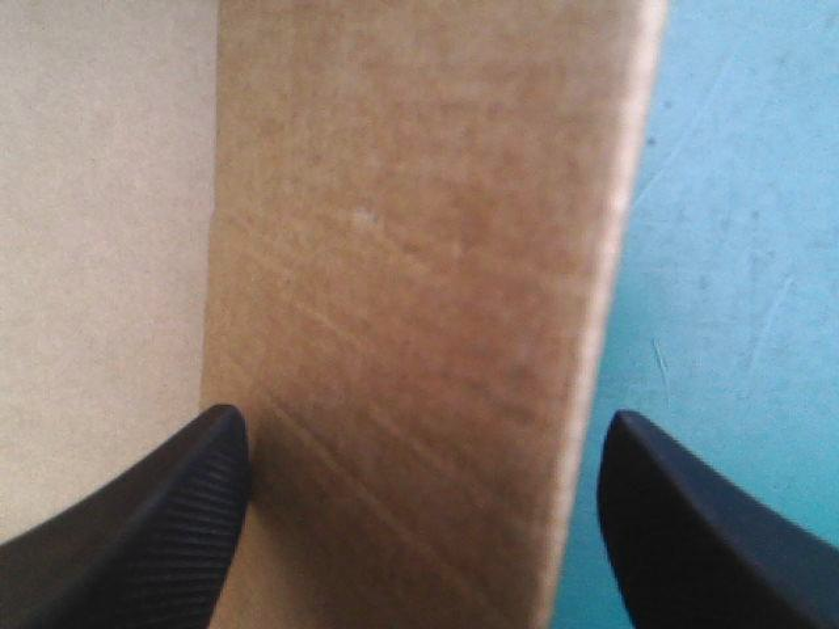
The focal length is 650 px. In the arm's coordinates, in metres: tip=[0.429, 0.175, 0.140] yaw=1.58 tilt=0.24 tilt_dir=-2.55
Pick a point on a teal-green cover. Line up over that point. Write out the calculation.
Teal-green cover: at (747, 195)
Going straight down, the gripper lands at: (424, 454)
Error right in the picture ≈ 0.071 m
Error up in the picture ≈ 0.049 m
Picture right, in the arm's axes = (cos(yaw), sin(yaw)) = (cos(1.58), sin(1.58)) = (-0.009, 1.000)
Picture up, in the arm's axes = (-sin(yaw), cos(yaw)) = (-1.000, -0.009)
Move = error right * picture right + error up * picture up = 0.071 * (-0.009, 1.000) + 0.049 * (-1.000, -0.009) = (-0.050, 0.071) m
Goal = tip + move = (0.429, 0.175) + (-0.050, 0.071) = (0.379, 0.246) m
Distance to move = sqrt((-0.050)^2 + 0.071^2) = 0.087 m
Lined up to begin with (within 0.02 m)? 0.087 >= 0.02, so no
